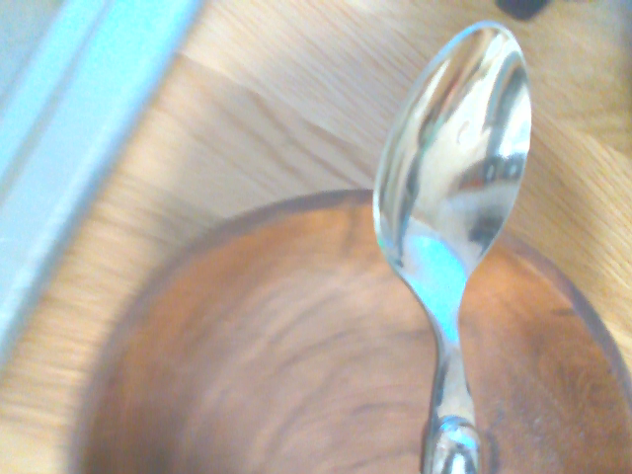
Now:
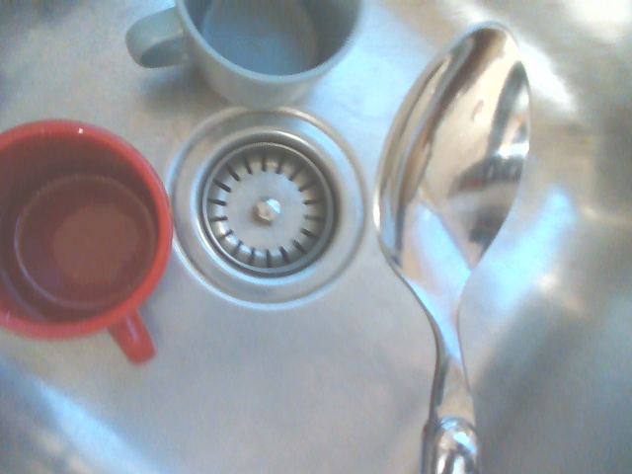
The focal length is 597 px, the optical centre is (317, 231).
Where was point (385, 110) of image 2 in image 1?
out of view
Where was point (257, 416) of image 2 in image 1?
out of view
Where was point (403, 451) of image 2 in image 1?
out of view
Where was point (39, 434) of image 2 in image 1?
out of view
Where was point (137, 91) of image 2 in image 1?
out of view
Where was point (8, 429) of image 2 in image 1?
out of view
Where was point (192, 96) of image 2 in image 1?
out of view
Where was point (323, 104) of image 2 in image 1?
out of view
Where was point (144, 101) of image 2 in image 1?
out of view
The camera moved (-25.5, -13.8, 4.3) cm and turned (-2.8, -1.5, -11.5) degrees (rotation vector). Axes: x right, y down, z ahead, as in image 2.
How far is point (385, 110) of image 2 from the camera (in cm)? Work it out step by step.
In image 1: out of view, so can't triangulate
Depth by eye ≈ 36.4 cm
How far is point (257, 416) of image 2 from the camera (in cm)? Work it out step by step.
In image 1: out of view, so can't triangulate
Depth by eye ≈ 34.1 cm
